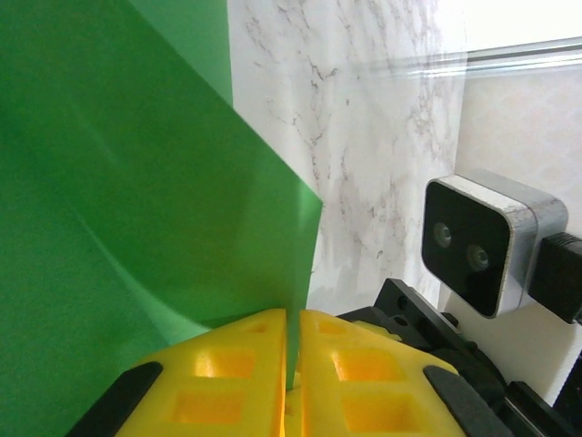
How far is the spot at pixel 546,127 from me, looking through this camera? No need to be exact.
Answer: 63 cm, roughly.
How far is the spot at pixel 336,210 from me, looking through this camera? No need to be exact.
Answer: 19 cm, roughly.
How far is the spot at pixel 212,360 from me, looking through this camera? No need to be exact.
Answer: 7 cm, roughly.
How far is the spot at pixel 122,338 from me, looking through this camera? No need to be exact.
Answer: 8 cm, roughly.
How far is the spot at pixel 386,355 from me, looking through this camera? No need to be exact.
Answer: 7 cm, roughly.
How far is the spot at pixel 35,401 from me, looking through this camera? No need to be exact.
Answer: 7 cm, roughly.
